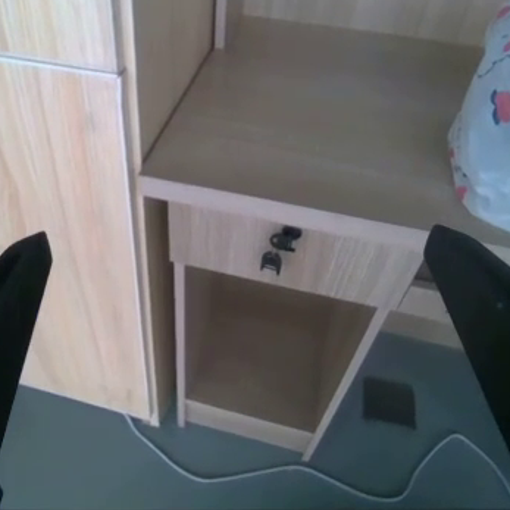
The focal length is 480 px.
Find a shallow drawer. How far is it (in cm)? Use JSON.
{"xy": [349, 269], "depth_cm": 56.6}
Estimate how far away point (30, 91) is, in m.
0.487
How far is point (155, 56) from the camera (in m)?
0.505
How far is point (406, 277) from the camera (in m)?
0.552
